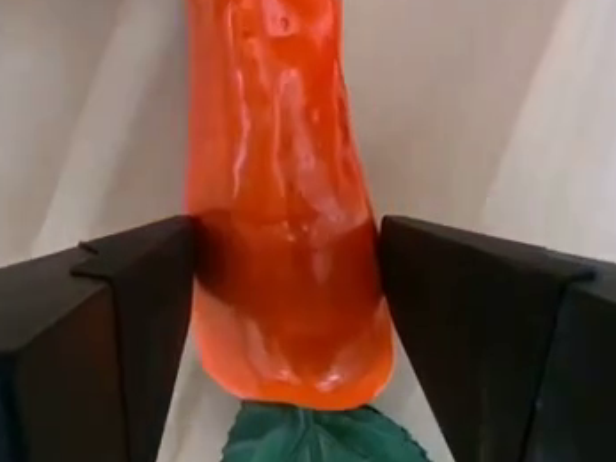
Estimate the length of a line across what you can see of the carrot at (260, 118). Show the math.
Physical size ≈ 2.6 cm
Edge pixels: (188, 122), (348, 114)
Size in pixels = √((348 - 188)² + (122 - 114)²) = 160 px
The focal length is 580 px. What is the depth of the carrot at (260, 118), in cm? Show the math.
Distance from the camera = focal length · physical size / size in pixels = 580 · 2.6 / 160 = 9.4 cm
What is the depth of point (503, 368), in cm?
6.7
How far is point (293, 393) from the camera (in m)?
0.092
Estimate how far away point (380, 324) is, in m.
0.096
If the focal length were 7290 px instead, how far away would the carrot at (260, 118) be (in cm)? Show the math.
Distance from the camera = focal length · physical size / size in pixels = 7290 · 2.6 / 160 = 118.5 cm
